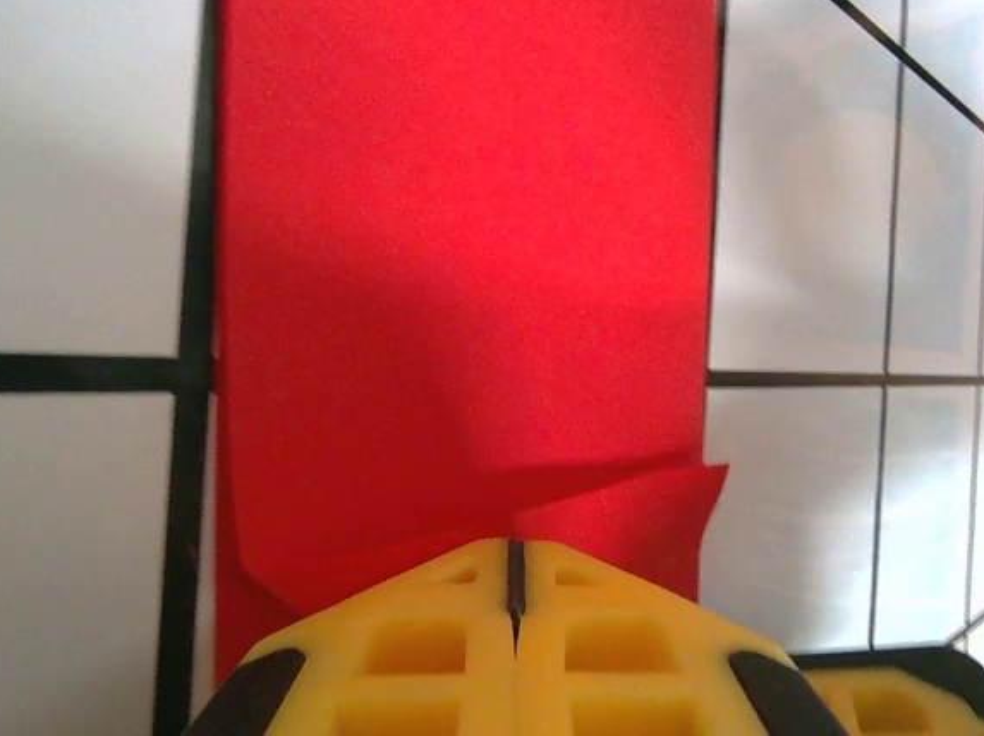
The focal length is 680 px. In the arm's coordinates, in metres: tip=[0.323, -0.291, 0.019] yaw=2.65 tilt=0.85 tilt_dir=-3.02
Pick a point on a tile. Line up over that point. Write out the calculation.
Tile: at (60, 470)
Spot straight below the gripper: (470, 556)
Gap right in the image ≈ -0.052 m
Gap up in the image ≈ 0.020 m
Image right, in the arm's axes = (cos(yaw), sin(yaw)) = (cos(2.65), sin(2.65)) = (-0.882, 0.472)
Image up, in the arm's axes = (-sin(yaw), cos(yaw)) = (-0.472, -0.882)
Move = gap right · image right + gap up · image up = -0.052 · (-0.882, 0.472) + 0.020 · (-0.472, -0.882) = (0.036, -0.042) m
Goal = tip + move = (0.323, -0.291) + (0.036, -0.042) = (0.359, -0.333) m
Length of the move = √(0.036² + (-0.042)²) = 0.055 m
Lined up already (within 0.02 m)? 0.055 ≥ 0.02, so no
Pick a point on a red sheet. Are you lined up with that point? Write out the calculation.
Red sheet: at (469, 100)
Spot straight below the gripper: (470, 556)
Gap right in the image ≈ -0.001 m
Gap up in the image ≈ 0.067 m
Image right, in the arm's axes = (cos(yaw), sin(yaw)) = (cos(2.65), sin(2.65)) = (-0.882, 0.472)
Image up, in the arm's axes = (-sin(yaw), cos(yaw)) = (-0.472, -0.882)
Move = gap right · image right + gap up · image up = -0.001 · (-0.882, 0.472) + 0.067 · (-0.472, -0.882) = (-0.031, -0.060) m
Goal = tip + move = (0.323, -0.291) + (-0.031, -0.060) = (0.292, -0.351) m
Length of the move = √((-0.031)² + (-0.060)²) = 0.068 m
Lined up (within 0.02 m)? 0.068 ≥ 0.02, so no
